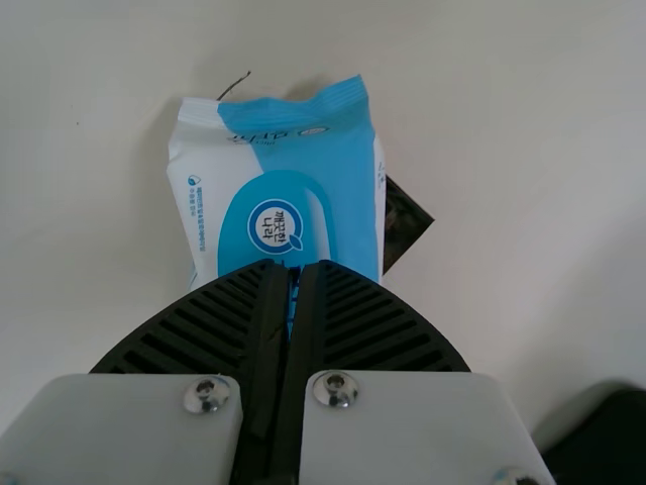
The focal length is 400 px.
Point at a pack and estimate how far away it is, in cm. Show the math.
Position in the image: (293, 192)
Endpoints: (176, 202), (384, 176)
Size in the image = √((384 - 176)² + (202 - 176)²) = 210 px
Physical size ≈ 7.8 cm
Depth = focal length · physical size / size in the image = 400 · 7.8 / 210 = 14.9 cm
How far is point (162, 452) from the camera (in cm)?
5.6
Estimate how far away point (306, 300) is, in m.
0.10
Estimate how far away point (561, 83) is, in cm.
18.3
